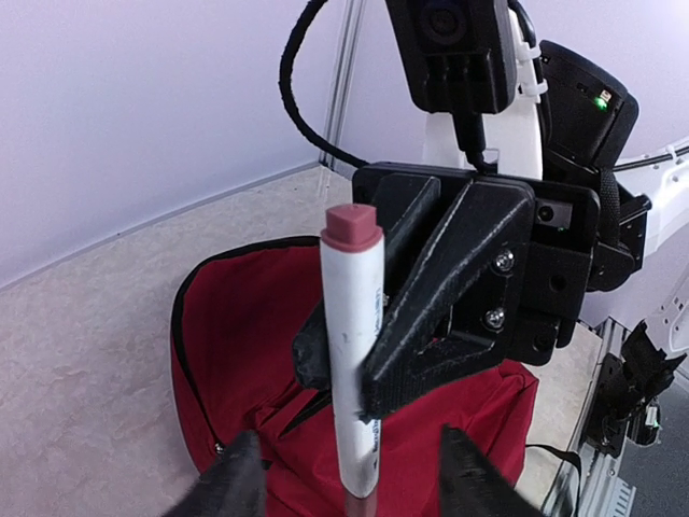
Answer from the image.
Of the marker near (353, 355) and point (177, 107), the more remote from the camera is point (177, 107).
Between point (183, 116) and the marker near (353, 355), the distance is 24.4 inches.
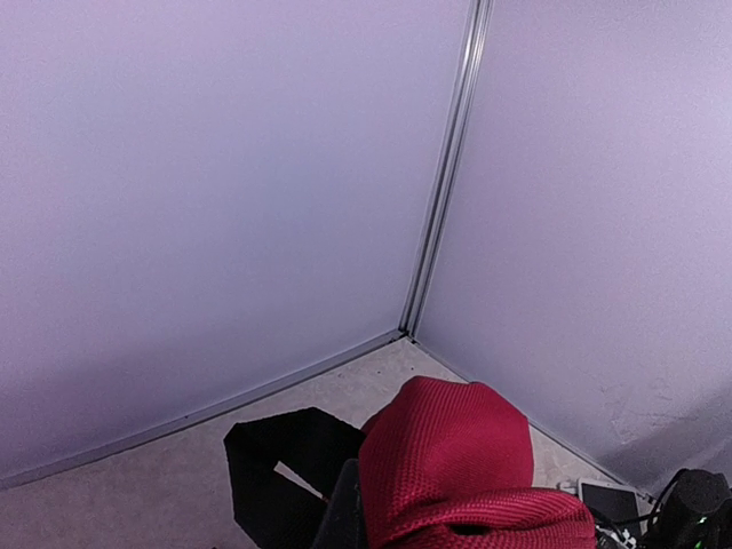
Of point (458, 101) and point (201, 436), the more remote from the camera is point (458, 101).
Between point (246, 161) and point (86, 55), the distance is 9.5 inches.
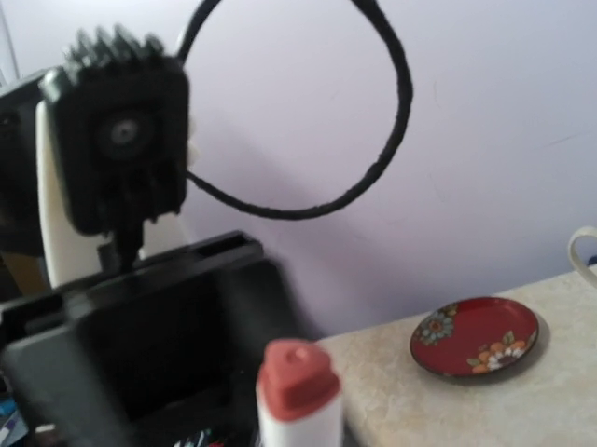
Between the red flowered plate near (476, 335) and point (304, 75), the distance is 16.0 inches.
